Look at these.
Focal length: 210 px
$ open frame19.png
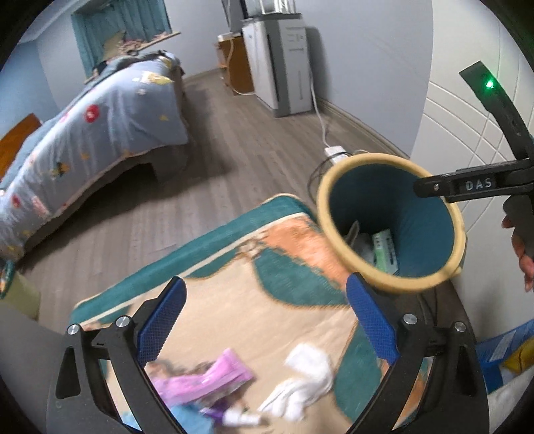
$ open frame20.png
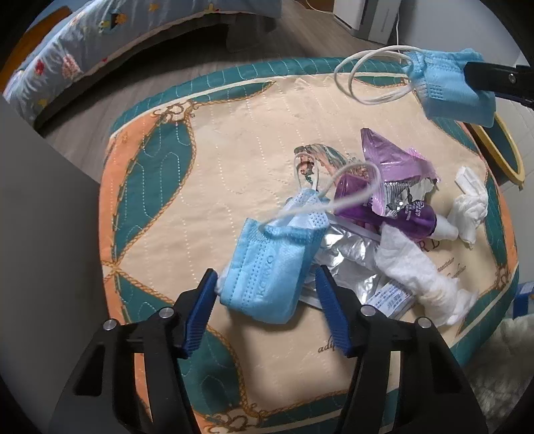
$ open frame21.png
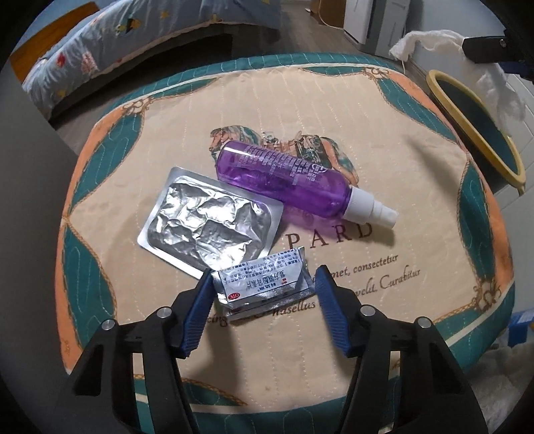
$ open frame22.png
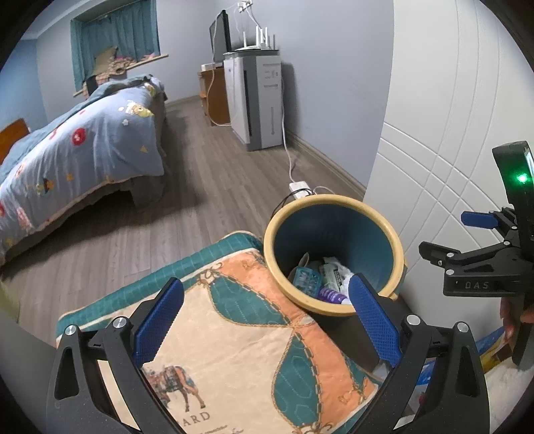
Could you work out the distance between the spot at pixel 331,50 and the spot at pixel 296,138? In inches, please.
About 22.8 inches.

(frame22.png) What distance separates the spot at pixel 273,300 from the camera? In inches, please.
About 11.7 inches.

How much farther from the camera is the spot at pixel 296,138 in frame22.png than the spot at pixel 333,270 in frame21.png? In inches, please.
39.2 inches.

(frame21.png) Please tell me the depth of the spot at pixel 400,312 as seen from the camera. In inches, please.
About 4.2 inches.

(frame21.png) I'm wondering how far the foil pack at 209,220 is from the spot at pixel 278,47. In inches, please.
About 40.5 inches.

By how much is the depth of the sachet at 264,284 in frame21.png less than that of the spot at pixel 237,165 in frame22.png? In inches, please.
37.4 inches.

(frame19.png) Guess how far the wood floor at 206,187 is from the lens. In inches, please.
About 29.7 inches.

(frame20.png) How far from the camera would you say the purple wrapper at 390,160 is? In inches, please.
About 4.4 inches.

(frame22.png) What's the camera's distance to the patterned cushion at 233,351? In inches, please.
About 9.8 inches.

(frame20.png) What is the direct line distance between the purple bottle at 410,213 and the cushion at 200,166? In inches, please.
About 6.9 inches.

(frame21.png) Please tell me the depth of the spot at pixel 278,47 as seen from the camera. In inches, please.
About 28.7 inches.

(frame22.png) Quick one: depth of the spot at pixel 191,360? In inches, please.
About 9.3 inches.

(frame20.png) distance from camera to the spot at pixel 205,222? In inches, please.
About 6.1 inches.

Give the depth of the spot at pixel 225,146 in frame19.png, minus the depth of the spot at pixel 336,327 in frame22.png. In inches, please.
17.9 inches.

